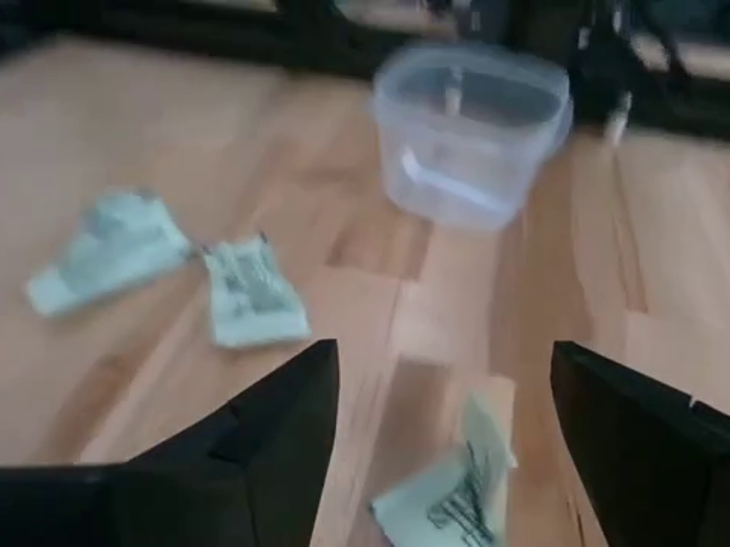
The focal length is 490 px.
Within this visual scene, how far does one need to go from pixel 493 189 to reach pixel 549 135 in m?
0.035

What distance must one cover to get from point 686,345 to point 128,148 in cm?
31.2

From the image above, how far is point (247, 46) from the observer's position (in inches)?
15.34

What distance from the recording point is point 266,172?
28.5cm

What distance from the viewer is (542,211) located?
263mm

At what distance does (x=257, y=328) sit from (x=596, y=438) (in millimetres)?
142

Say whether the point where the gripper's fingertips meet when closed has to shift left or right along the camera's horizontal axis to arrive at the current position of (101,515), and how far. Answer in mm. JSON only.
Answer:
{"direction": "left", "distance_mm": 39}

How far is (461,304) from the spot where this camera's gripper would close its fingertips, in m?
0.108

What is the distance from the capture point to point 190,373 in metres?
0.187

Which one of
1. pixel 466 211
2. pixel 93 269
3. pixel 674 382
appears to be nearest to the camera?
pixel 674 382

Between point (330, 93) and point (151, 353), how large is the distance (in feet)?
0.784

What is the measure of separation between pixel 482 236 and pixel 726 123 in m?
0.223

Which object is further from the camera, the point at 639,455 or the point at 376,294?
the point at 376,294

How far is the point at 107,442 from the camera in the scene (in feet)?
0.549

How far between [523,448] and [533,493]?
0.59 inches

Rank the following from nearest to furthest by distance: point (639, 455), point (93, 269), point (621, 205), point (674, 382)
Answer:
point (639, 455) < point (674, 382) < point (93, 269) < point (621, 205)

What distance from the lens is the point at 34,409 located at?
0.578ft

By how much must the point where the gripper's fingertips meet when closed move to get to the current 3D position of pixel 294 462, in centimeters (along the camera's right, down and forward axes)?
(-3.0, 1.0, -3.3)

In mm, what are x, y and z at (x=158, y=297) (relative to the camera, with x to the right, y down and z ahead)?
(-86, 10, 215)

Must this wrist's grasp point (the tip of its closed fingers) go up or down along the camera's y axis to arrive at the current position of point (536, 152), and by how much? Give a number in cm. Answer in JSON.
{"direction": "up", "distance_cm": 7.3}

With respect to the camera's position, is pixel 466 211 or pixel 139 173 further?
pixel 139 173

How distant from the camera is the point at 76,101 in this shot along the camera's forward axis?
34.4cm

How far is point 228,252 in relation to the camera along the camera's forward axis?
230 millimetres

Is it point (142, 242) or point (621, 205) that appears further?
point (621, 205)

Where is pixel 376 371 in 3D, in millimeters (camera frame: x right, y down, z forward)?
(5, 37, 188)

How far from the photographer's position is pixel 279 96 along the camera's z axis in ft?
1.168

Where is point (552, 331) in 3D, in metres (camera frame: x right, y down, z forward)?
(0.080, 0.025, 0.203)
